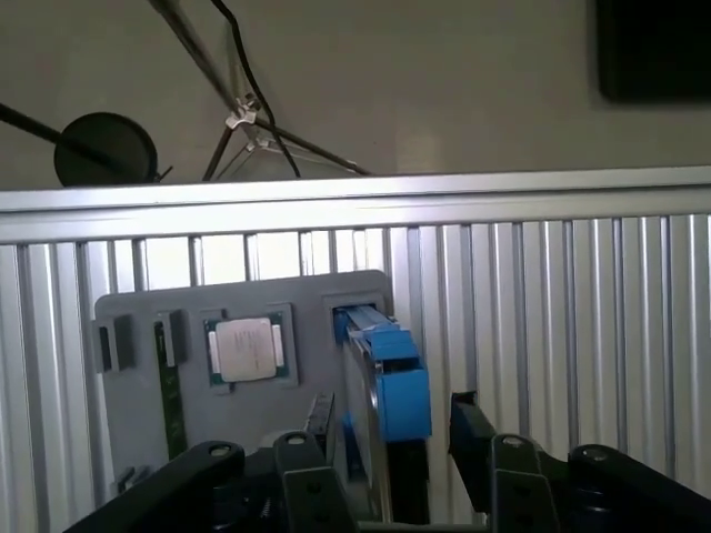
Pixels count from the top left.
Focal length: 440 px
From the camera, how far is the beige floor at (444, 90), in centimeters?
120.1
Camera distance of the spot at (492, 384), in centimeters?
33.7
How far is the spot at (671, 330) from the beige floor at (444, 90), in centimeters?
101.2
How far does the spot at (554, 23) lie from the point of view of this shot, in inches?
49.1
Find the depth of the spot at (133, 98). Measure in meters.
1.119
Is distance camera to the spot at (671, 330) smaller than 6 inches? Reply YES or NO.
NO
